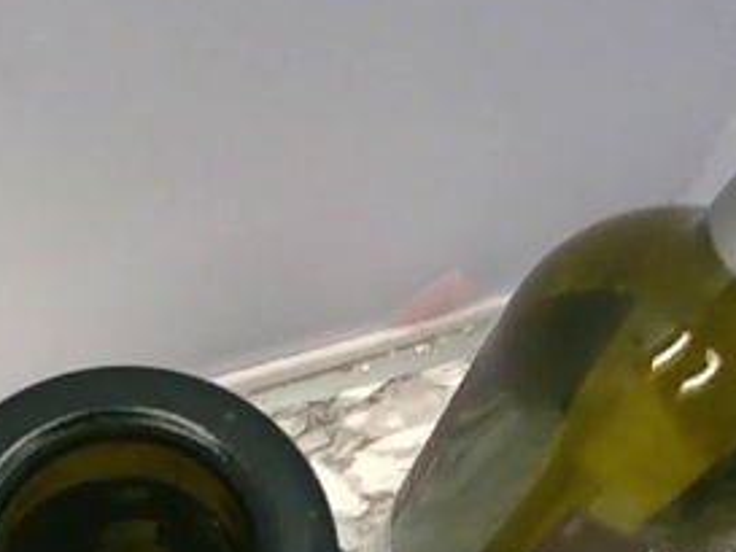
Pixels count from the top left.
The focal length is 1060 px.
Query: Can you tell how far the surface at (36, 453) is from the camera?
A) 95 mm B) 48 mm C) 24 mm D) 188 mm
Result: A
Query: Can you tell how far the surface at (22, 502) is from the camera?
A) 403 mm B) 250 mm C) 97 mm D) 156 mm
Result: C
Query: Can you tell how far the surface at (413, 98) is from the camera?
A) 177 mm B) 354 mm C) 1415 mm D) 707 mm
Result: B
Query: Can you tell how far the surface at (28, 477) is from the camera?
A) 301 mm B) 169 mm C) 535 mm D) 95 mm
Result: D
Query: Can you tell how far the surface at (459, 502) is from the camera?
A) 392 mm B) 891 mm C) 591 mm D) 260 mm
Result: D
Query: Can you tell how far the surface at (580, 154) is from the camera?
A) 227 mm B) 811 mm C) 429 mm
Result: C
